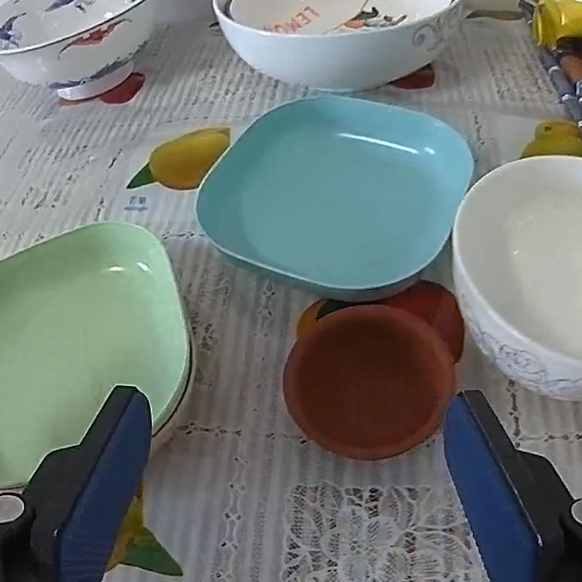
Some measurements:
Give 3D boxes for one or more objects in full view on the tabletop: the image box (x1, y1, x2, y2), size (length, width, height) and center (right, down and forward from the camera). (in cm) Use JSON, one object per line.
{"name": "small brown bowl", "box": [282, 304, 455, 460], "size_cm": [6.8, 6.7, 2.8], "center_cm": [3.4, 4.5, 24.7]}

